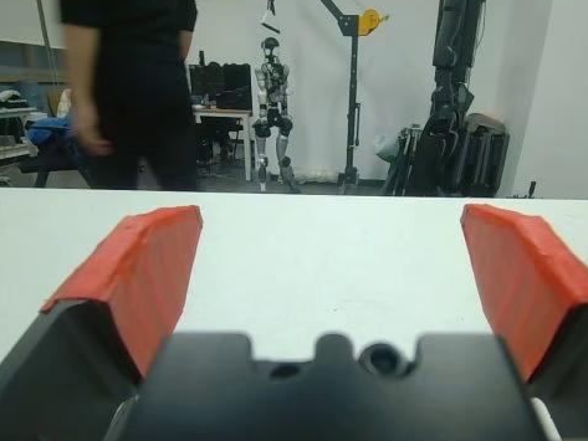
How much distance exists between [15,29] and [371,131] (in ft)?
12.852

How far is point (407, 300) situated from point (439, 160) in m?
1.967

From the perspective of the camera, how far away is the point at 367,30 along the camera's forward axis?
3087 mm

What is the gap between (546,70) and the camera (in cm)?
238.5

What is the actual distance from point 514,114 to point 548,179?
0.541 meters

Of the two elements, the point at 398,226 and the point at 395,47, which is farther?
the point at 395,47

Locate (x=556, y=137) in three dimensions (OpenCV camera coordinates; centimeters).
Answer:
(184.3, -58.9, 249.6)

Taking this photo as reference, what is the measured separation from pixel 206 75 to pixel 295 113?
1203 millimetres

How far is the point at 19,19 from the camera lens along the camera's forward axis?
4.269 meters

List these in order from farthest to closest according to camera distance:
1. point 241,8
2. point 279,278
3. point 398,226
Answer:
point 241,8 > point 398,226 > point 279,278

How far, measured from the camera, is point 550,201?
0.698 meters

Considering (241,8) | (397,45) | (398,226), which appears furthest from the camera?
(241,8)

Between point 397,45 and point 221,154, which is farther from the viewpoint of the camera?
point 221,154

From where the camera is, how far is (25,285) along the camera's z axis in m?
0.389

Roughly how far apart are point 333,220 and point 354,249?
116mm

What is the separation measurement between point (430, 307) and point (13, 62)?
534.2 cm

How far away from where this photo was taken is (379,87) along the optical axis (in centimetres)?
325.1

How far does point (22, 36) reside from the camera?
14.201ft

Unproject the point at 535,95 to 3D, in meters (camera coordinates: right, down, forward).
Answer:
(1.638, -0.855, 2.445)

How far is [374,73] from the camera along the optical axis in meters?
3.222

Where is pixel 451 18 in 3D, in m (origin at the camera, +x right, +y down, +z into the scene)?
(0.765, -0.978, 1.803)

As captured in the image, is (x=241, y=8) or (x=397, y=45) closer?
(x=397, y=45)

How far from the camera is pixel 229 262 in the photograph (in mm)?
438
